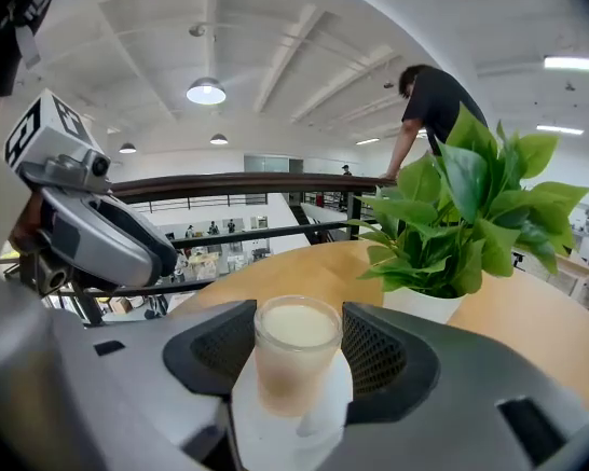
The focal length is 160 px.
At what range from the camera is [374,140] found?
5.139m

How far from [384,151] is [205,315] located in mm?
6834

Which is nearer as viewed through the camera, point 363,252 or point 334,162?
point 363,252

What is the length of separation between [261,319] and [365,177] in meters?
0.811

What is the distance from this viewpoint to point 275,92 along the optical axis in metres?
3.536

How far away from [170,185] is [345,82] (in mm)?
4293

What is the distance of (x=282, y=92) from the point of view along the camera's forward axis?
3.541 m

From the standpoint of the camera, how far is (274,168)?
5880 mm

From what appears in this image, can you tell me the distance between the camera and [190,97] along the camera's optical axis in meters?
1.488

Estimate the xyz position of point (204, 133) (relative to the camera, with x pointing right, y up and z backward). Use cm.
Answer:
(-305.8, 338.9, -450.5)

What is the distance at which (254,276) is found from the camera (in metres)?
0.352

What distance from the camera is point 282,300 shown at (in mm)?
104

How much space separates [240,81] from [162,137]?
129.74 inches

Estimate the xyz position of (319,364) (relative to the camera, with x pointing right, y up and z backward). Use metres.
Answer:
(0.013, -0.072, -0.077)

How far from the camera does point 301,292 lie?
0.988 ft

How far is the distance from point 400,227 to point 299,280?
222mm

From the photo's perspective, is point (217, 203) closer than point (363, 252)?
No

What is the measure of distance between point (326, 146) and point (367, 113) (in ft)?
7.087

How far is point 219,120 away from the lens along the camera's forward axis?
14.602 feet

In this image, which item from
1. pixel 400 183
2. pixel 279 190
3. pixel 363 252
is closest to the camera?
pixel 400 183

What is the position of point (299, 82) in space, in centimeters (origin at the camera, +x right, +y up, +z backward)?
(8.4, 381.3, -310.5)

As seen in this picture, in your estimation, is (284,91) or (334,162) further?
(334,162)

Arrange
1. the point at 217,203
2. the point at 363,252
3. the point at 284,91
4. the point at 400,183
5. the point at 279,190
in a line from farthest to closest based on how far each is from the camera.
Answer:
the point at 217,203
the point at 284,91
the point at 279,190
the point at 363,252
the point at 400,183
